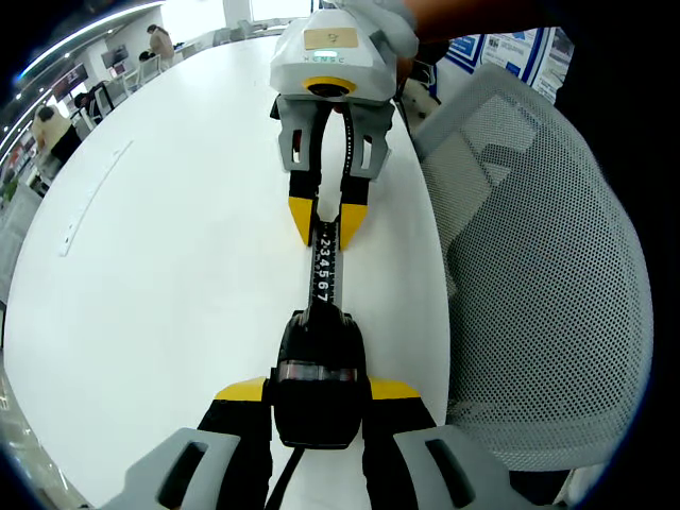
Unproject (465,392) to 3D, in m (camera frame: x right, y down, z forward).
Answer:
(0.139, 0.123, 0.170)

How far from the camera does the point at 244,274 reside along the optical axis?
0.655ft

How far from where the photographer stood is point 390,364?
17.3cm

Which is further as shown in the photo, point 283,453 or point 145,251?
point 145,251

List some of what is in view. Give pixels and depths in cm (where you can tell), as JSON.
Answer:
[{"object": "grey mesh chair", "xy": [531, 256]}, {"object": "case", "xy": [317, 380], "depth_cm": 8.8}]

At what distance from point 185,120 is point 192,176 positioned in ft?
0.77

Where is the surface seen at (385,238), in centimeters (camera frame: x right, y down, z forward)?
(5.8, -3.2, 22.0)

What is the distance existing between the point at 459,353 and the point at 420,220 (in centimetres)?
15.1

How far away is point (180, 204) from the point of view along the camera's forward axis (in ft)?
0.76

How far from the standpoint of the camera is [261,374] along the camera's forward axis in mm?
166

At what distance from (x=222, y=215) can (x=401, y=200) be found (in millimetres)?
203

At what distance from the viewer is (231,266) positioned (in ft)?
0.66

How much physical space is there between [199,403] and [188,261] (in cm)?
14.0

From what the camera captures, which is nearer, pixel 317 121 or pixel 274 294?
pixel 317 121

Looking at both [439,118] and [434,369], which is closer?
[434,369]

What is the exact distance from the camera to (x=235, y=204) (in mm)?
232

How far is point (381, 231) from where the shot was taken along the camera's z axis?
22.3 cm

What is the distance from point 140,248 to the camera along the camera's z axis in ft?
0.68
